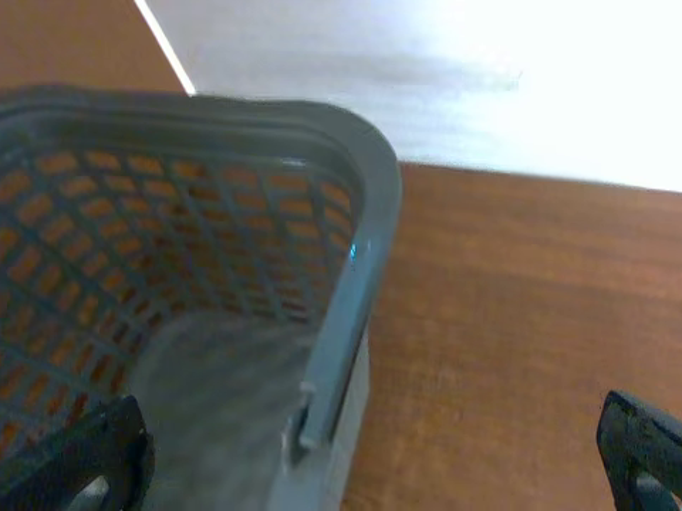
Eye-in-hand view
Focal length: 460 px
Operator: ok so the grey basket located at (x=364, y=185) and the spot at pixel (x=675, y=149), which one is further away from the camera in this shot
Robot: the spot at pixel (x=675, y=149)
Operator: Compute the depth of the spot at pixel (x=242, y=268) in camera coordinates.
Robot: 15.4 in
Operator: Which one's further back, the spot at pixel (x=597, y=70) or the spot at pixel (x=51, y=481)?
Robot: the spot at pixel (x=597, y=70)
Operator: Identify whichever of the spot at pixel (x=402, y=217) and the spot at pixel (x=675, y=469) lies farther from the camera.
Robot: the spot at pixel (x=402, y=217)
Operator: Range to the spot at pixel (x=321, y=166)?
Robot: 10.4 in
